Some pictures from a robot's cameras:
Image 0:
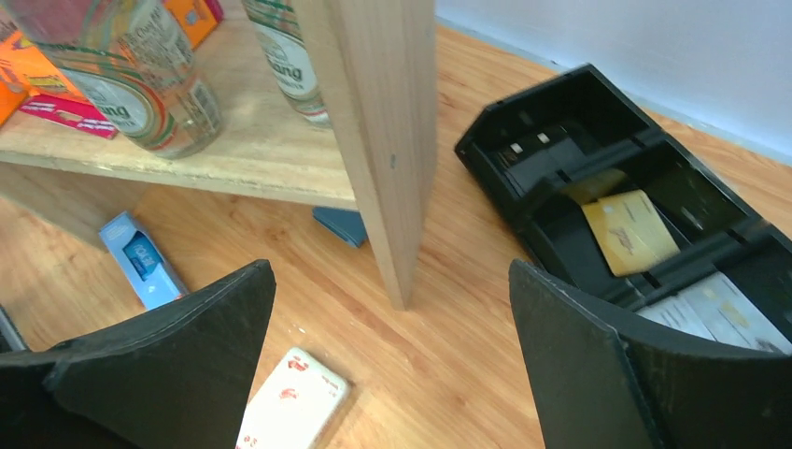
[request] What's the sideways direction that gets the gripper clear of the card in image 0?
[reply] left
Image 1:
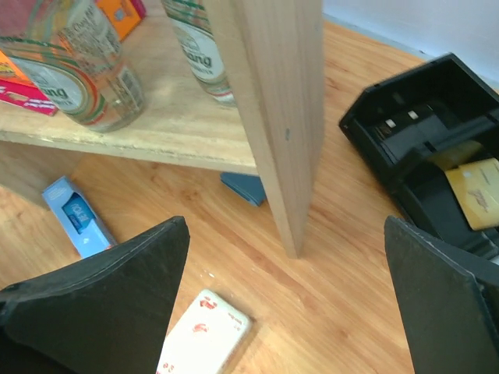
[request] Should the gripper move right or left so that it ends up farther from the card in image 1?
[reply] left
